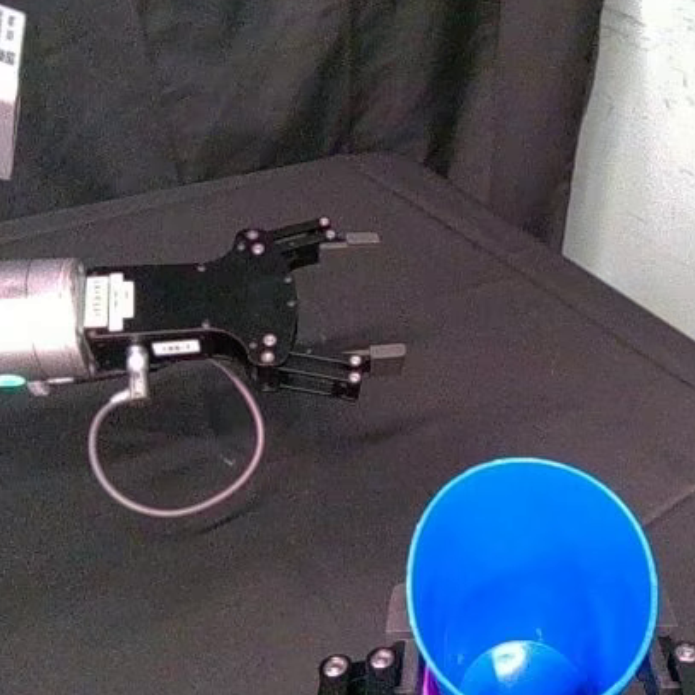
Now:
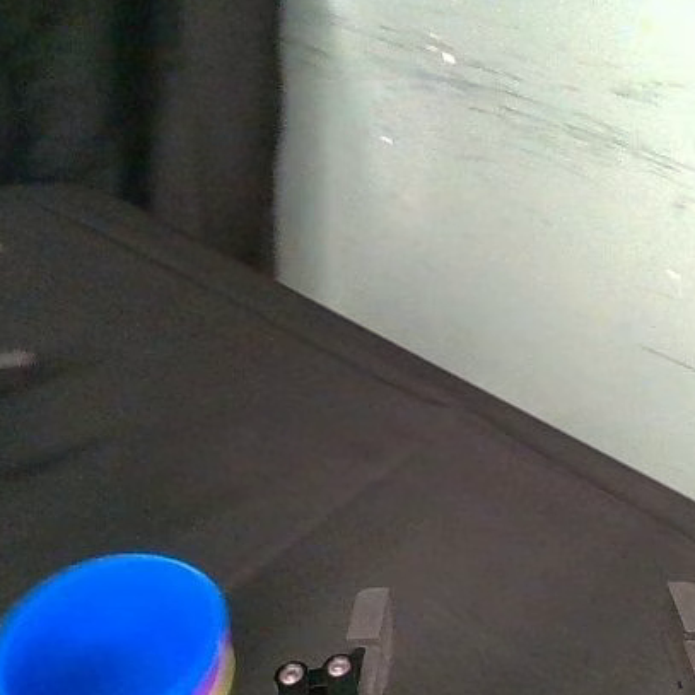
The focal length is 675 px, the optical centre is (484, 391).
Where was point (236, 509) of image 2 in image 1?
hidden
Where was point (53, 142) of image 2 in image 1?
[380, 114]
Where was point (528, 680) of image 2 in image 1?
out of view
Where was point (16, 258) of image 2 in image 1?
[349, 226]
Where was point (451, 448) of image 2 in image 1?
out of view
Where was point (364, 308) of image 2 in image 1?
[636, 284]
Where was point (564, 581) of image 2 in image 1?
out of view
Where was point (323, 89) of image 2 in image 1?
[627, 57]
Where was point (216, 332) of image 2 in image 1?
[523, 313]
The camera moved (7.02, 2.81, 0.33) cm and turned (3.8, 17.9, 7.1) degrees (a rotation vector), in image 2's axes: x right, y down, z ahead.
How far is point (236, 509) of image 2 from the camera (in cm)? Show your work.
Same point in image 1: hidden, so can't triangulate
Depth by eye ≈ 39.6 cm
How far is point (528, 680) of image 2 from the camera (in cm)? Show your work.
Same point in image 1: out of view, so can't triangulate
Depth by eye ≈ 33.2 cm
